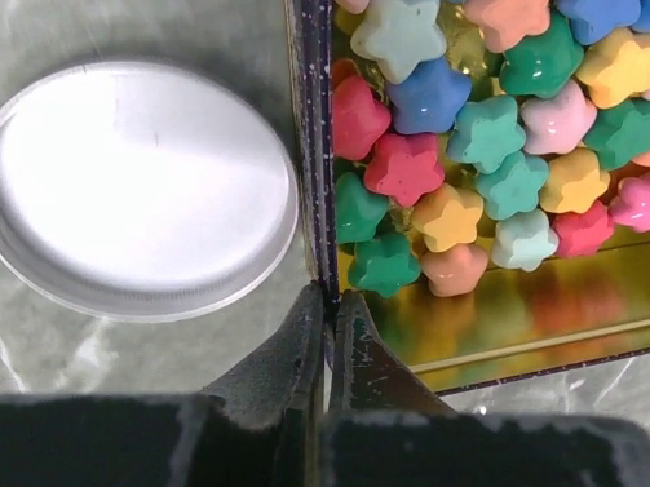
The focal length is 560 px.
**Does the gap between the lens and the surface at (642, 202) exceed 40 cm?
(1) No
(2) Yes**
1

